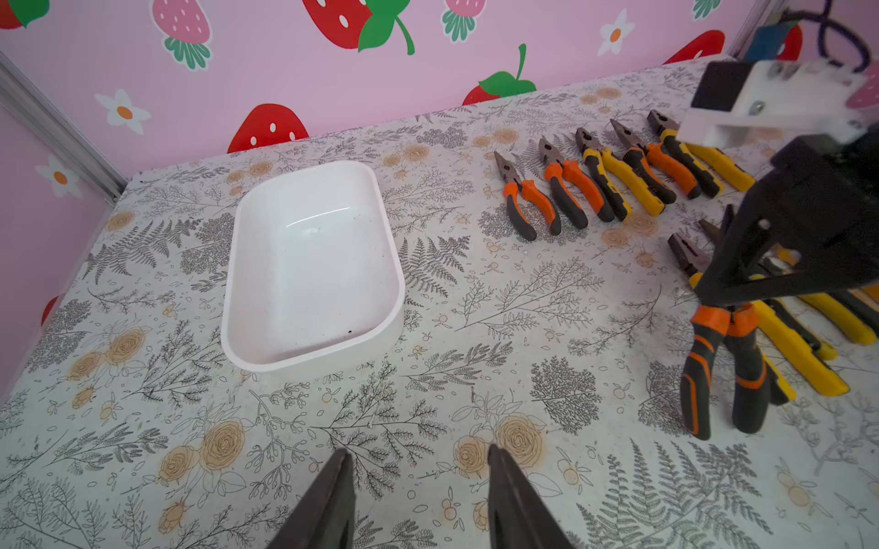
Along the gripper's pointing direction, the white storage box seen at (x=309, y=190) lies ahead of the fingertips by 33.4 cm.
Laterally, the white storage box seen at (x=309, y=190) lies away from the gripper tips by 15.0 cm to the left.
